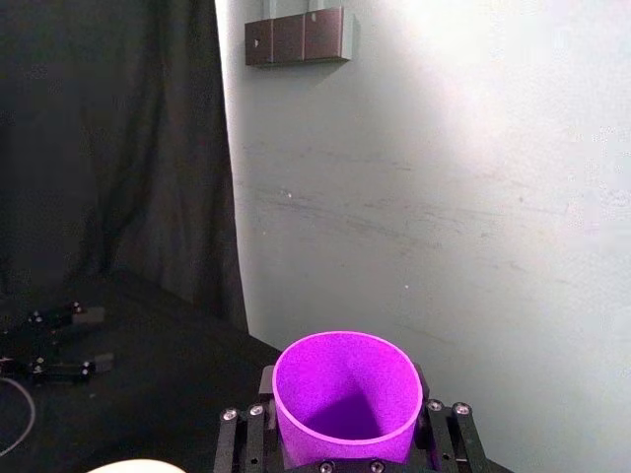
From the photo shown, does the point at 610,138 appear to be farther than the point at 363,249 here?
No

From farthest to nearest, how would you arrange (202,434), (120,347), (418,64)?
(418,64) > (120,347) > (202,434)

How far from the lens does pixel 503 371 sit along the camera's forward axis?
71.1 centimetres

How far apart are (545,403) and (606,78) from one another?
0.534 m

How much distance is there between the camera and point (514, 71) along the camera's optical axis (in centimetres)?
59.8

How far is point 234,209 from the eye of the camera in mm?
962

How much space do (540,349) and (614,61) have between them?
17.87 inches

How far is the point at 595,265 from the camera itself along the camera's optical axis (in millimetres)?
587

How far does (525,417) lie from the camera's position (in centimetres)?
70.5

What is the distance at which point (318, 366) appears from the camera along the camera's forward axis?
0.521 ft

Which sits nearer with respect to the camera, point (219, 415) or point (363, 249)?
point (219, 415)

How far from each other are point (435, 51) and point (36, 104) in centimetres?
75.0

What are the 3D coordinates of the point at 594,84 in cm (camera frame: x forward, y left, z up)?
(54.1, -39.3, 21.5)

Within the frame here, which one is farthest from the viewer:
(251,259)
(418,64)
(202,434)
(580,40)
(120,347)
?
(251,259)

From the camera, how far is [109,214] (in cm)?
89.1

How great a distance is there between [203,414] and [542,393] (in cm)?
57.5

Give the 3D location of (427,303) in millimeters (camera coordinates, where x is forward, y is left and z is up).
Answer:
(774, -224, -132)

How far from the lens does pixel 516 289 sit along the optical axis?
665 mm

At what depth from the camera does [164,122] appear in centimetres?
91.7

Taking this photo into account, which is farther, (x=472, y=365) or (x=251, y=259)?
(x=251, y=259)

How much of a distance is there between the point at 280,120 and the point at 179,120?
244 mm

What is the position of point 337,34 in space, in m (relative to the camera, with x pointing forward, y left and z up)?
(0.739, -0.043, 0.387)

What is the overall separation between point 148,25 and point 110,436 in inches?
31.53
